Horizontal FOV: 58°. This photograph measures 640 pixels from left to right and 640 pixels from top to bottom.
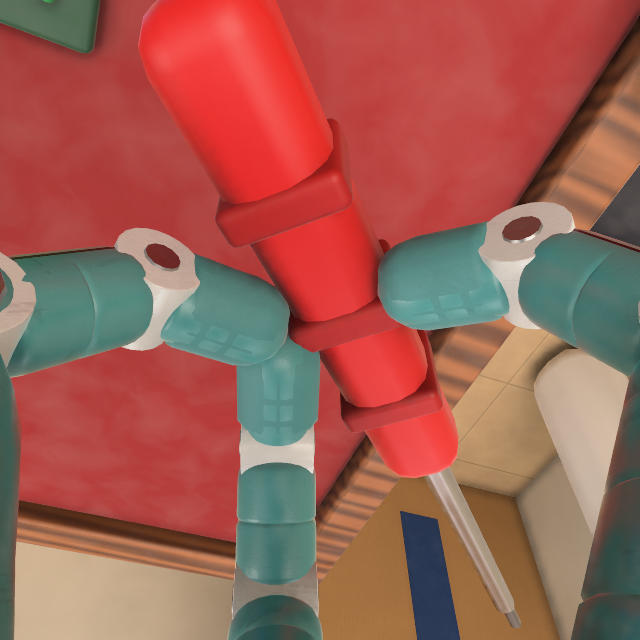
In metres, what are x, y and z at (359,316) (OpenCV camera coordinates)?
(0.008, -0.001, 0.113)

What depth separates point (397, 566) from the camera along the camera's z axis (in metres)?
1.49

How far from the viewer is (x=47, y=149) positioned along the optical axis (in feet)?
1.18

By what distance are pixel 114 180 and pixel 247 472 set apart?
11.84 inches

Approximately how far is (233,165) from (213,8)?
0.02 m

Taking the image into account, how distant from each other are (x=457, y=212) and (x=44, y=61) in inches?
10.61

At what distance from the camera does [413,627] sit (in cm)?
137.4

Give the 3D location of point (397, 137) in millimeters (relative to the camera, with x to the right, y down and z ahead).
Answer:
(48, -114, 357)

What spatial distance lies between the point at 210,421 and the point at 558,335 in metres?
0.46

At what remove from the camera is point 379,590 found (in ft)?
4.64

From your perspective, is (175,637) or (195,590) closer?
(175,637)

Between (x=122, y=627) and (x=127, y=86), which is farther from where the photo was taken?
(x=122, y=627)

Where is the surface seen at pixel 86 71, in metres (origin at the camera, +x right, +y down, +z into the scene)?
(-0.135, -0.144, 0.331)

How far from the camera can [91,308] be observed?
0.09m

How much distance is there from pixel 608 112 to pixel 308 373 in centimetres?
30.0

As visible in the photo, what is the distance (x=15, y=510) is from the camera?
0.203 ft

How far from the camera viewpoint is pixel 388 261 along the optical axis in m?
0.11

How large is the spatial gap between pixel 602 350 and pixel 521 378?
4.997 ft

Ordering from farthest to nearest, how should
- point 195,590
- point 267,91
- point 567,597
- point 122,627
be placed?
point 195,590
point 122,627
point 567,597
point 267,91

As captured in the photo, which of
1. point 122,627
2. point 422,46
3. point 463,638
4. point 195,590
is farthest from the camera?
point 195,590

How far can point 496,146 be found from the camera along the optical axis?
1.185 ft

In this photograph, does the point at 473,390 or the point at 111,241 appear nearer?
the point at 111,241

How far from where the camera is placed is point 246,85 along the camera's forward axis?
84 millimetres
